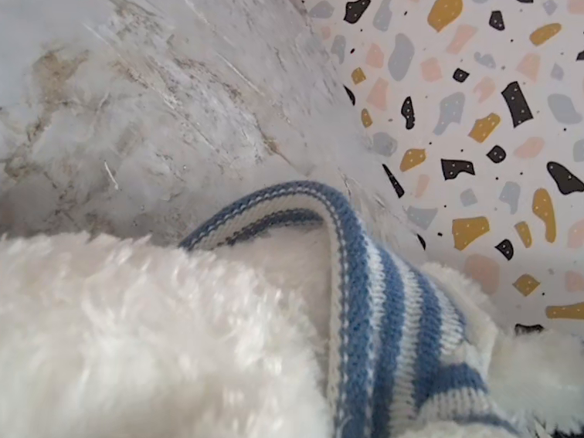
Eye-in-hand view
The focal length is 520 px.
Prompt: Pixel column 211, row 283 and pixel column 307, row 178: which of them is farther from the lens?
A) pixel column 211, row 283
B) pixel column 307, row 178
Response: B)

Prompt: How far is pixel column 336, row 170 from me, looking through this camera?
A) 373.2 cm
B) 110.8 cm
C) 60.3 cm
D) 203.3 cm
Response: C)

Prompt: Need depth of pixel column 285, row 310 from the camera.
A) 8.8 cm
B) 4.4 cm
C) 12.6 cm
D) 6.2 cm
Response: C)

Prompt: Is pixel column 127, row 369 or pixel column 199, row 132 the nearer one?
A) pixel column 127, row 369
B) pixel column 199, row 132
Response: A)

Prompt: Give me the range from the camera to pixel column 405, row 310.
A) 13.6 cm
B) 22.6 cm
C) 37.4 cm
Response: A)

